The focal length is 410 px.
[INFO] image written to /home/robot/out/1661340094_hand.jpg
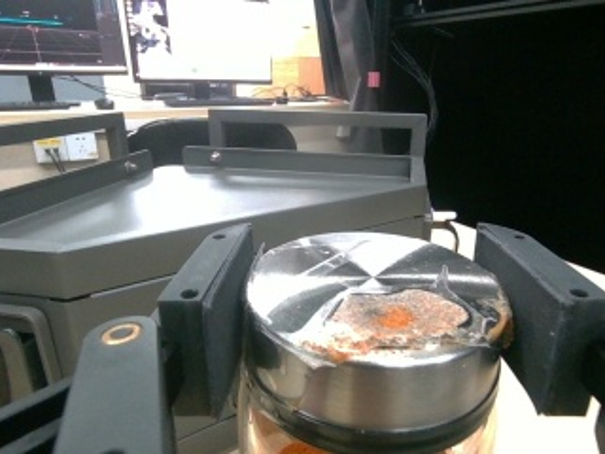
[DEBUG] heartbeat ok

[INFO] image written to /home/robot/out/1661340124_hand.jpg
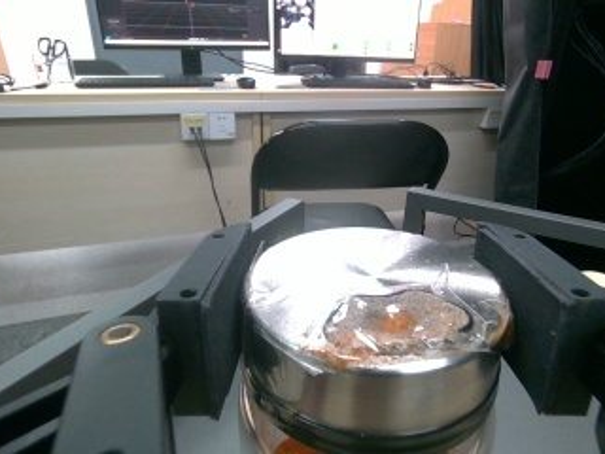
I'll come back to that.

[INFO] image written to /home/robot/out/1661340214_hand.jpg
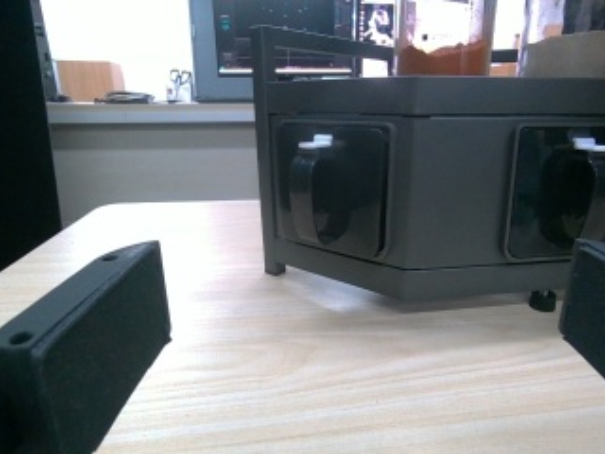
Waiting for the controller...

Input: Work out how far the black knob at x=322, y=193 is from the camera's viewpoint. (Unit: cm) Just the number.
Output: 26.9
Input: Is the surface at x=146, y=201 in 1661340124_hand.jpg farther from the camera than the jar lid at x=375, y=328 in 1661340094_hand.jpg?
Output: Yes
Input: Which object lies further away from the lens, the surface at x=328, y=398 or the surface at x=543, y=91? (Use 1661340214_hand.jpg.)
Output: surface at x=543, y=91
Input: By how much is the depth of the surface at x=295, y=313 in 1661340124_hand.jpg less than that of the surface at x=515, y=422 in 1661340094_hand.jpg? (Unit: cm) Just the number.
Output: 19.5
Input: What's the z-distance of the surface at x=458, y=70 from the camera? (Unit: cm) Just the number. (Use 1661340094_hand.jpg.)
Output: 146.0
